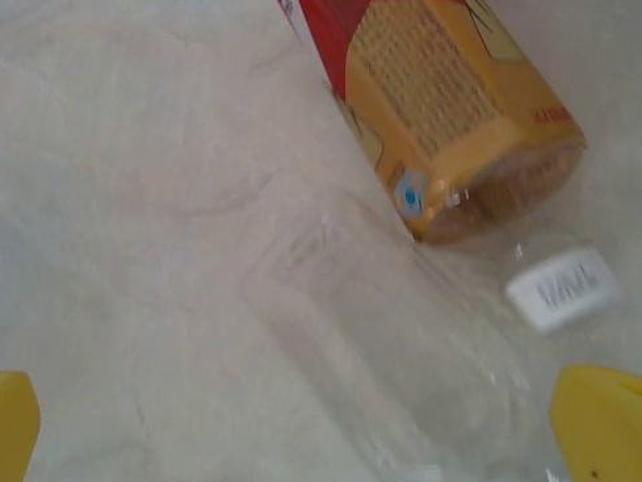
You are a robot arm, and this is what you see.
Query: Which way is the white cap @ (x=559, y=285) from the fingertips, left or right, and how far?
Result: 7.9 cm to the right
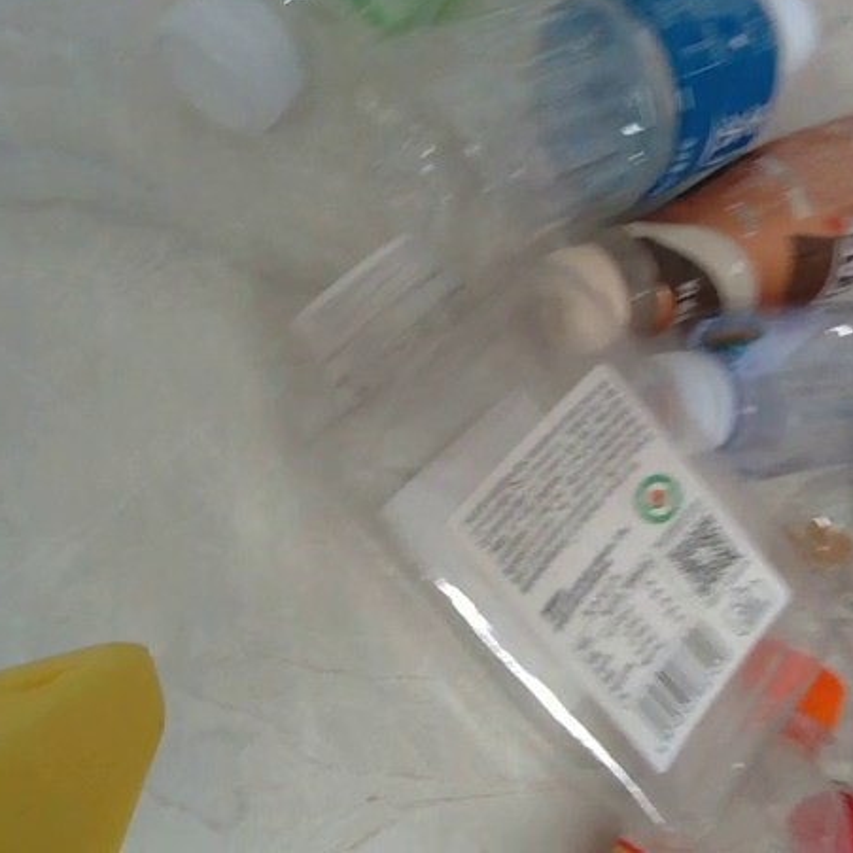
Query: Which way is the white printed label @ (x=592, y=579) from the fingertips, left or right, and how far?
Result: 1.6 cm to the right
